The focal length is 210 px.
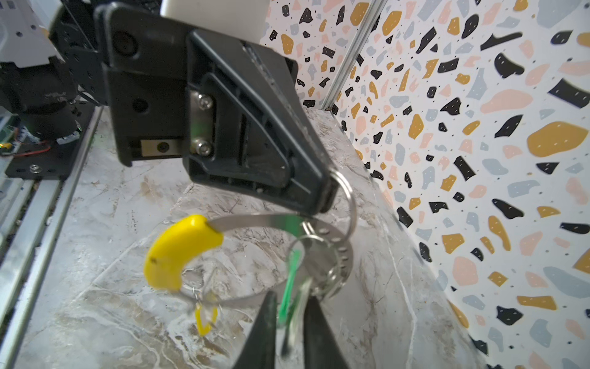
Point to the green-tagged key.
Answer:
[293, 271]

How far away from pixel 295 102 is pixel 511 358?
656mm

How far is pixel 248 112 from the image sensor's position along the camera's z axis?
76mm

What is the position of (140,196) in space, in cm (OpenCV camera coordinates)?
(-27.5, 2.5, 38.0)

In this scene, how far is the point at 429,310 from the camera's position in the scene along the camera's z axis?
0.452 meters

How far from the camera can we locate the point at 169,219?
0.374m

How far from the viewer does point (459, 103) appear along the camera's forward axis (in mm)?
490

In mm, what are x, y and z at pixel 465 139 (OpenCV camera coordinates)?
(409, -93, 482)

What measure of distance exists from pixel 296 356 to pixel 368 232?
1.025 ft

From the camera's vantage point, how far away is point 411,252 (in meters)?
0.538

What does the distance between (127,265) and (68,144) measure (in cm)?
25.6

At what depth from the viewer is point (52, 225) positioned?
1.014ft

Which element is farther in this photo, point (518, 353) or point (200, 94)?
point (518, 353)

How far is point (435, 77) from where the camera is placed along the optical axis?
53.7cm

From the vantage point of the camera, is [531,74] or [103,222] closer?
[103,222]

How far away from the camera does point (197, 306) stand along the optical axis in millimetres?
304

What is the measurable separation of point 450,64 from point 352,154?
335 mm

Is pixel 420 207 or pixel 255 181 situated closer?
pixel 255 181
